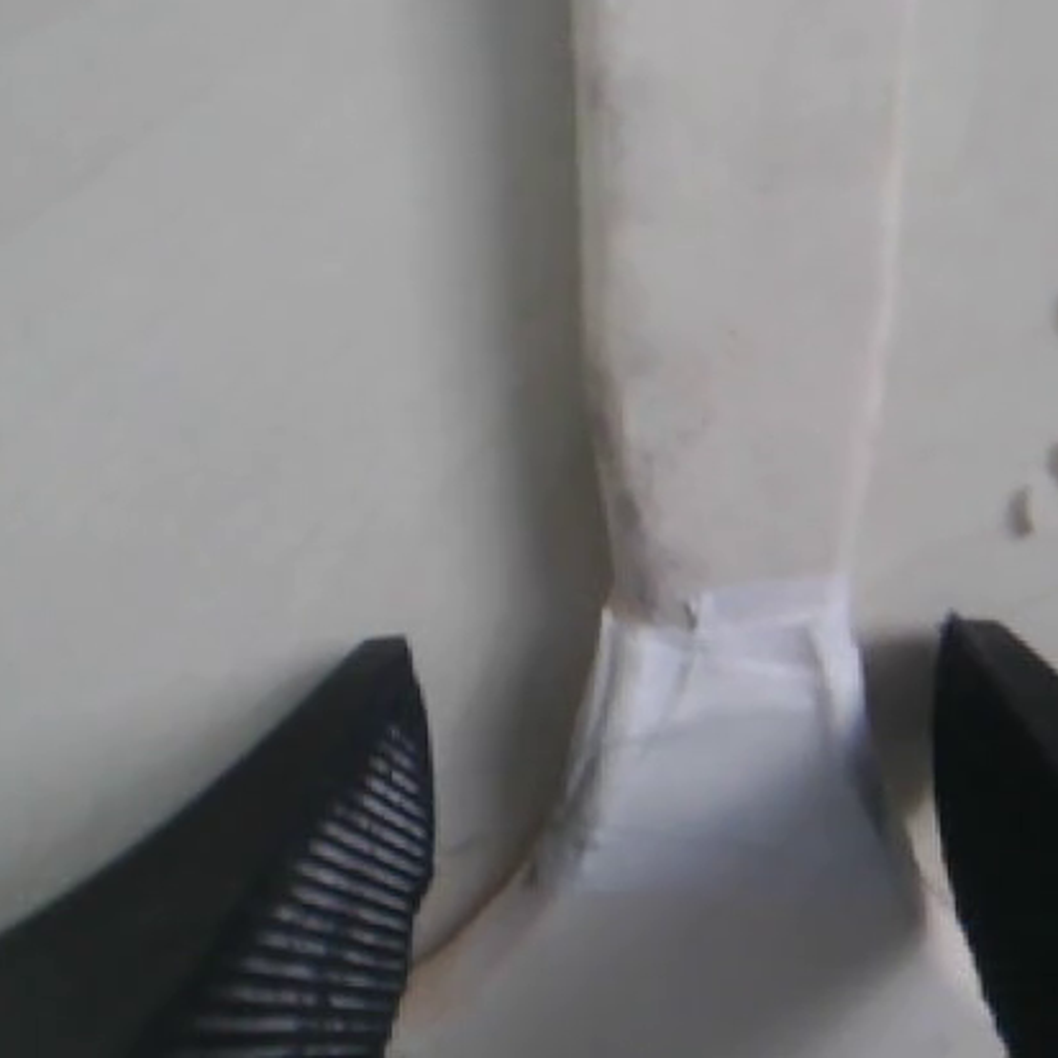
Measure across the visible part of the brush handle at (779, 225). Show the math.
Physical size: about 2.4 cm
Opposite edges: (585, 225), (895, 225)
Apparent size = 895 - 585 = 310 px
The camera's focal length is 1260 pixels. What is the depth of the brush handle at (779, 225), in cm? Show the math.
Distance = focal length * physical size / apparent size = 1260 * 2.4 / 310 = 9.8 cm
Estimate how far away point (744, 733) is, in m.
0.112
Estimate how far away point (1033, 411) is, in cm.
11.5
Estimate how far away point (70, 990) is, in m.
0.065
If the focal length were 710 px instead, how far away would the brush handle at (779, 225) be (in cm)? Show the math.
Distance = focal length * physical size / apparent size = 710 * 2.4 / 310 = 5.5 cm
